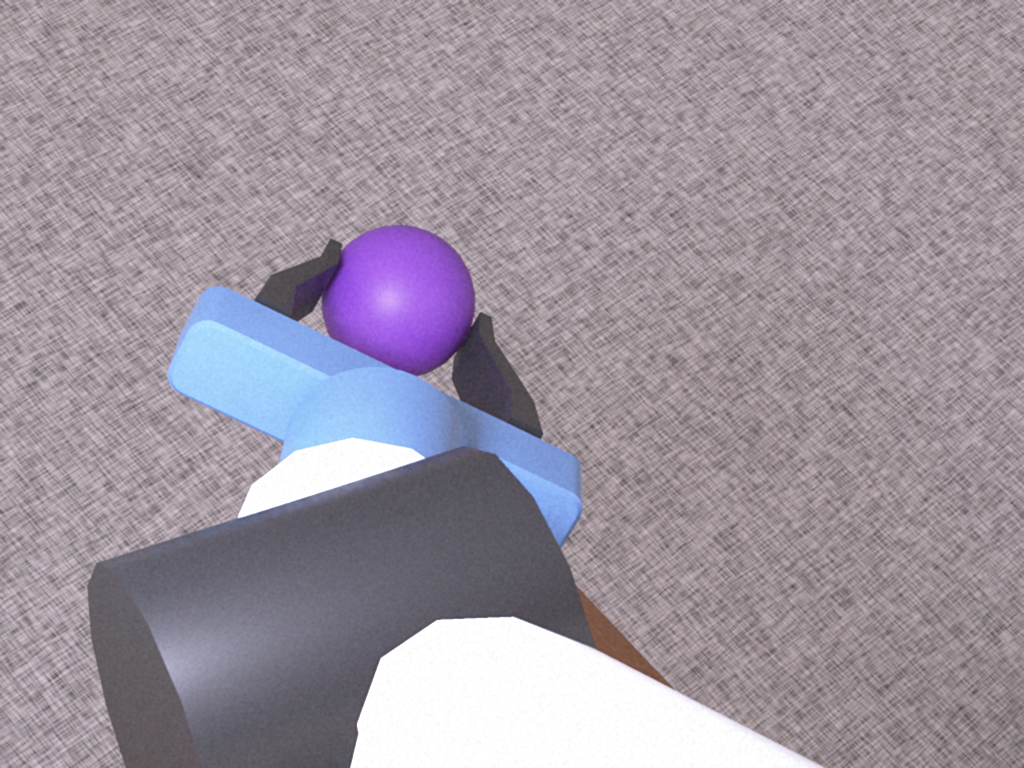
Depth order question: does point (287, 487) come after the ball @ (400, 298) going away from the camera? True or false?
false
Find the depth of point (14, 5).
7.5 feet
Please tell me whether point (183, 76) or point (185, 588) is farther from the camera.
point (183, 76)
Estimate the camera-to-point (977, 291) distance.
7.5 feet
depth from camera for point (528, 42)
7.8 feet
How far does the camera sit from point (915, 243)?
7.6 feet
